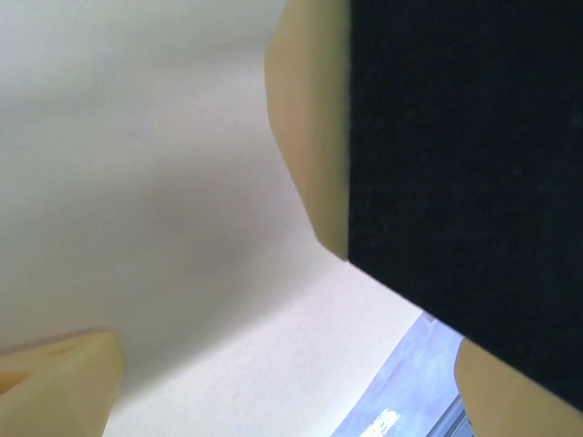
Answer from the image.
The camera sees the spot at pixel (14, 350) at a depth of 82 mm.
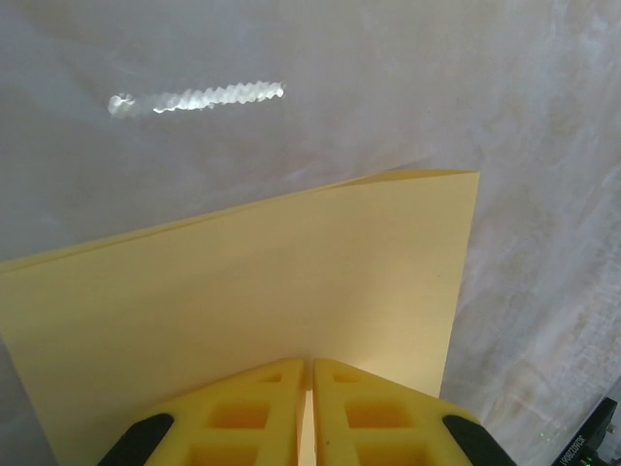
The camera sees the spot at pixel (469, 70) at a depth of 94 mm.
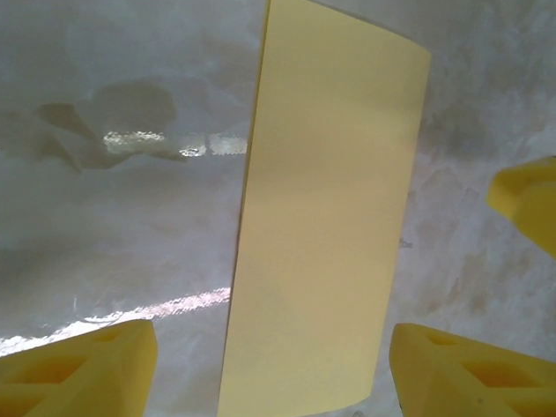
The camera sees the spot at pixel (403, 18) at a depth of 167 mm.
